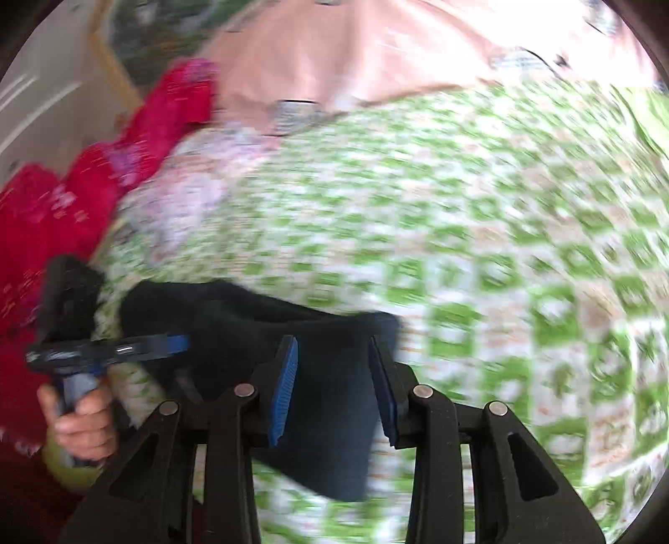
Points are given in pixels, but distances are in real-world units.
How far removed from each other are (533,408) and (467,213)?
185 millimetres

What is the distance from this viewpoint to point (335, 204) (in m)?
0.328

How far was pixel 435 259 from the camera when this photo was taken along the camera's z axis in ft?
0.660

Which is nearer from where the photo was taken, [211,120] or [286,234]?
[286,234]

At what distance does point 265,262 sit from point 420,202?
0.198 metres

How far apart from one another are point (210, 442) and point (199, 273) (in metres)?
0.382

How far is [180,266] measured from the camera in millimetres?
430

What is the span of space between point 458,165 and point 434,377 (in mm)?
260

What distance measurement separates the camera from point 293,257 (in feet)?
0.972

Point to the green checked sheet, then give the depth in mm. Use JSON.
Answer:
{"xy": [502, 251], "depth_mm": 173}

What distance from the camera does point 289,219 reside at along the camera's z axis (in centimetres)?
35.8

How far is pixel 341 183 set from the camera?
1.154ft

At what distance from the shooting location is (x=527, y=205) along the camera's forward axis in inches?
7.56

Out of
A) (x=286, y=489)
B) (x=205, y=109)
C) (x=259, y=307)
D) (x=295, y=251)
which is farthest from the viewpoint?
(x=205, y=109)

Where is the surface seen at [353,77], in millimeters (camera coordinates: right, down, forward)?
(40, -379, 382)

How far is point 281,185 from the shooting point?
1.417ft

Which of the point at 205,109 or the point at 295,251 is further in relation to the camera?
the point at 205,109

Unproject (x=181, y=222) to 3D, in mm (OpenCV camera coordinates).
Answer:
(-332, -119, 491)
